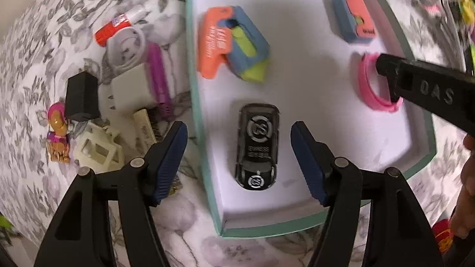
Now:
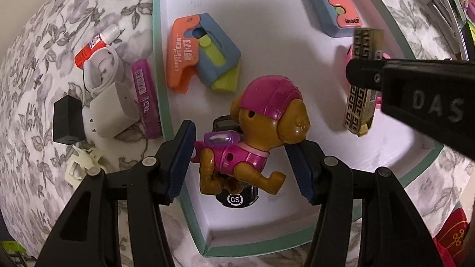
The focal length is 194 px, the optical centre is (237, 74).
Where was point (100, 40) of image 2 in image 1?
[124, 19]
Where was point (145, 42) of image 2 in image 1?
[173, 26]
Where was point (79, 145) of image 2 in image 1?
[93, 122]
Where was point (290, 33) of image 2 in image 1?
[313, 35]
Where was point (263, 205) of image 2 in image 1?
[278, 189]
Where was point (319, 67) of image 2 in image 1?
[337, 69]
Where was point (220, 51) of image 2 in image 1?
[252, 44]
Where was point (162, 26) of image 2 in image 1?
[194, 13]
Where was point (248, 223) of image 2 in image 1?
[261, 207]
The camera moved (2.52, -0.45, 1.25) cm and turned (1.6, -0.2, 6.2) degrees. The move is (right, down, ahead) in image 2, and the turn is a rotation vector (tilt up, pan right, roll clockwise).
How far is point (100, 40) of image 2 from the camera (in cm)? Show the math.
In image 1: (124, 19)
Lens distortion: too large to triangulate
Estimated depth ≈ 19.1 cm
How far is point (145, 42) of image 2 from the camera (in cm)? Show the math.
In image 1: (173, 26)
Lens distortion: too large to triangulate
Estimated depth ≈ 19.9 cm
